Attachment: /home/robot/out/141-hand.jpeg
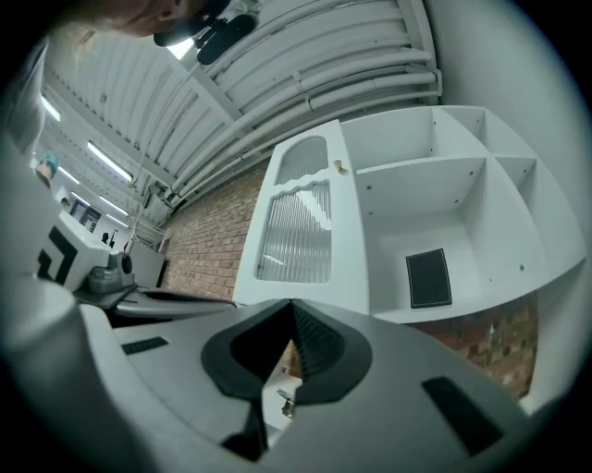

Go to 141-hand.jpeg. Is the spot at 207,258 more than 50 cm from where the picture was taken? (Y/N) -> Y
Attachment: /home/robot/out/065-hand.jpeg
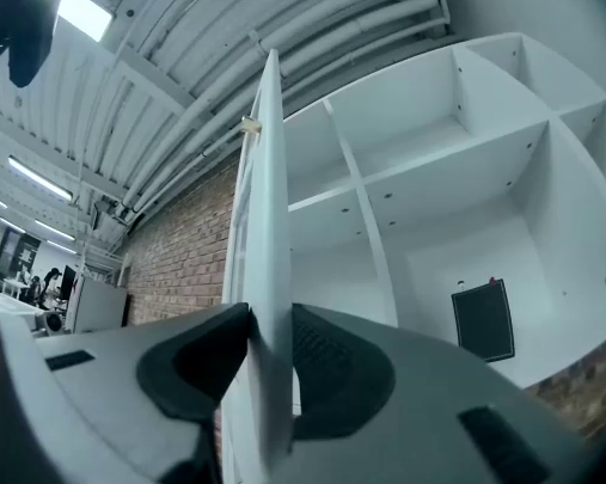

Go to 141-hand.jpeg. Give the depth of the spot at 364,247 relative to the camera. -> 22.8 cm from the camera.
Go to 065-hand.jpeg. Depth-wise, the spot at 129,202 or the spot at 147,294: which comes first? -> The spot at 147,294, I think.
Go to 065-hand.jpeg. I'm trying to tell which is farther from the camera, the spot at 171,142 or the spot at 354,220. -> The spot at 171,142 is further.
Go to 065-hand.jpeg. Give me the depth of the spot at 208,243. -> Roughly 98.4 cm.
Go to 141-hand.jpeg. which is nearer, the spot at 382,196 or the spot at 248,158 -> The spot at 382,196 is in front.
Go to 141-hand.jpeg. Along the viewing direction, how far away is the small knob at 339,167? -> It's 31.6 cm away.
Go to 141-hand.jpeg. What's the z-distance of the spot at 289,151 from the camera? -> The depth is 51.9 cm.
